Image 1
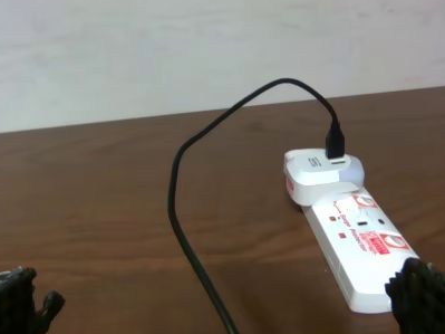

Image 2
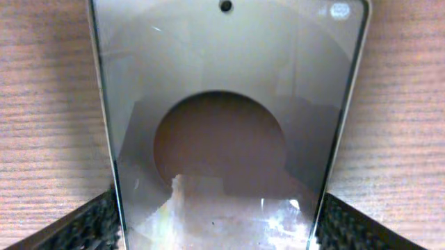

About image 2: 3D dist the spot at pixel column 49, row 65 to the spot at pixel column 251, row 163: 8 centimetres.
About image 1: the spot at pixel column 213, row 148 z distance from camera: 51 centimetres.
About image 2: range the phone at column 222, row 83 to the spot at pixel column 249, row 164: 3 centimetres.
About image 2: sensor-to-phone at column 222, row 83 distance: 7 centimetres.
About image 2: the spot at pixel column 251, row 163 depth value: 8 centimetres.
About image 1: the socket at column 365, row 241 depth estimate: 30 centimetres.
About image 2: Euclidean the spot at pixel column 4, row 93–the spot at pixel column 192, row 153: 7 centimetres.
